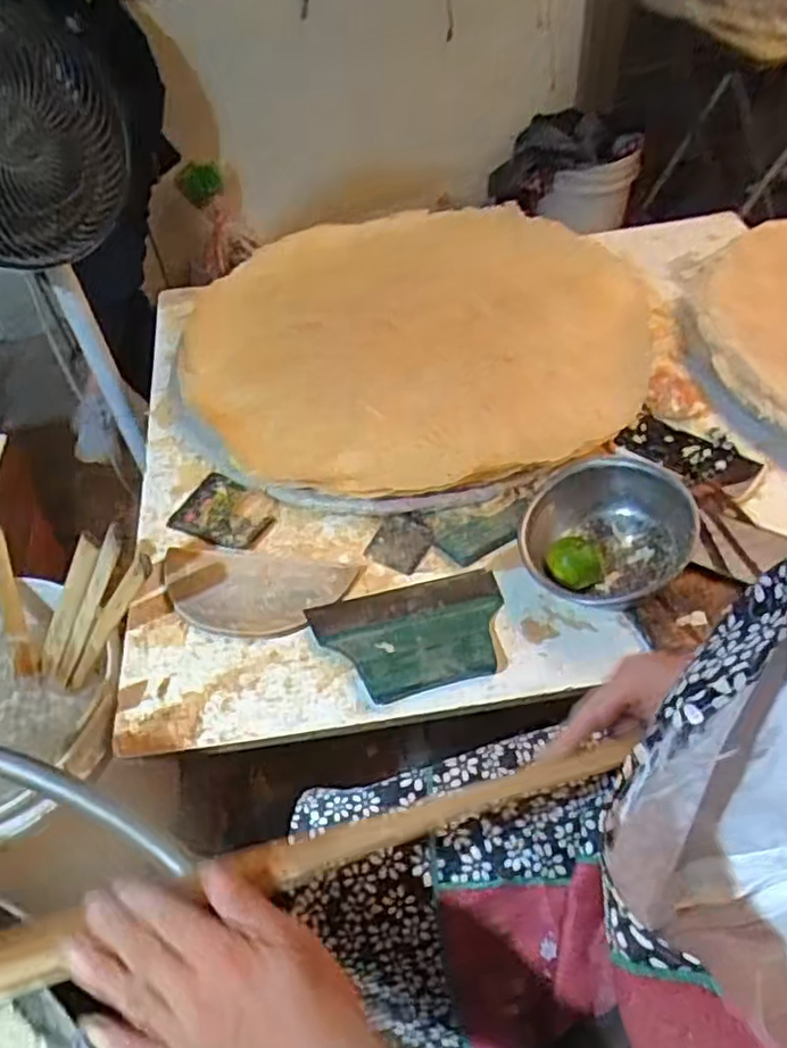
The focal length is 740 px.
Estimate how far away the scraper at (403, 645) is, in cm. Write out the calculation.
Endpoints: (316, 641), (502, 598)
Actual size ≈ 18.5 cm
Size in pixels = √((502 - 316)² + (641 - 598)²) = 191 px
Distance = focal length · actual size / size in pixels = 740 · 18.5 / 191 = 71.7 cm
